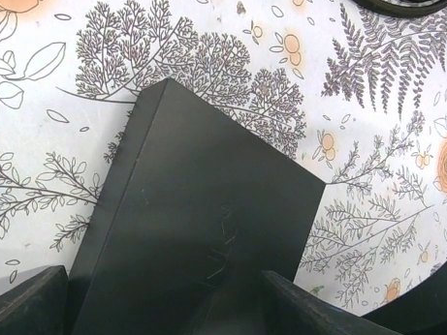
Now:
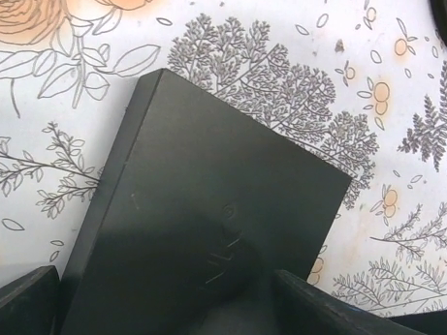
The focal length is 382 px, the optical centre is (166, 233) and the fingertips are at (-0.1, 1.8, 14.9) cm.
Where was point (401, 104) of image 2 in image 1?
[313, 51]
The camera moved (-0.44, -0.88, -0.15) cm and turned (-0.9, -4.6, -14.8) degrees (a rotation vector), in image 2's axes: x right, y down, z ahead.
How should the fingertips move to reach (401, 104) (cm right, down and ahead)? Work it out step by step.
Match in image 1: (313, 51)
Lens distortion: small
Corrected for the turn = (313, 51) rotated by (0.9, 4.6, 14.8) degrees = (395, 86)
Shift in y = 86 - 104 = -18 px
Pixels from centre = 86 - 233 = -147 px
Depth = (focal length * move down - pixels from centre * move ahead) / shift = (382 * (-0.88) - (-147) * (-0.15)) / (-18) = (-336.16 - 22.05) / (-18) = -358.21 / (-18) = 19.9 cm
Right of the camera: about 12.4 cm
Down from the camera: about -6.8 cm
Offset = (right, down, depth) - fingertips = (12.4, -6.8, 19.9) - (-0.1, 1.8, 14.9) = (12.5, -8.6, 5.0) cm
Between the fingers? no
